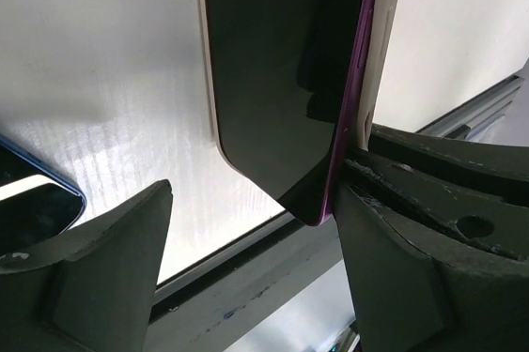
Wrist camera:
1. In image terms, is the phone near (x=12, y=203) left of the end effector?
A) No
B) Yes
B) Yes
